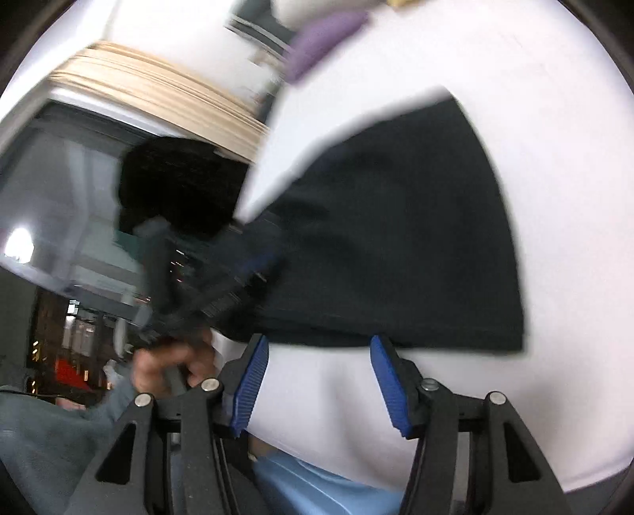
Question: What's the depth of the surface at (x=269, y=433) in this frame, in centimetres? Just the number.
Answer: 29.3

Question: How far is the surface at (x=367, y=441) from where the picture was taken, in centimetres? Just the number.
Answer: 19.1

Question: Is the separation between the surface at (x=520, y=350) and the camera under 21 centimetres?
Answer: yes

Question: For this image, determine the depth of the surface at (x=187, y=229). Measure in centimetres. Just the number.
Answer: 112.2

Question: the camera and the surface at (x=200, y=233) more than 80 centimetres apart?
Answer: yes

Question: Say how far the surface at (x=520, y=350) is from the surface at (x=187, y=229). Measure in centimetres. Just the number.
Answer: 131.7

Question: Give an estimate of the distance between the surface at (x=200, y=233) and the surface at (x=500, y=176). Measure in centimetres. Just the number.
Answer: 127.3

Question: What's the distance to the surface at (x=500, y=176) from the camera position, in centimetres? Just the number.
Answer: 18.0

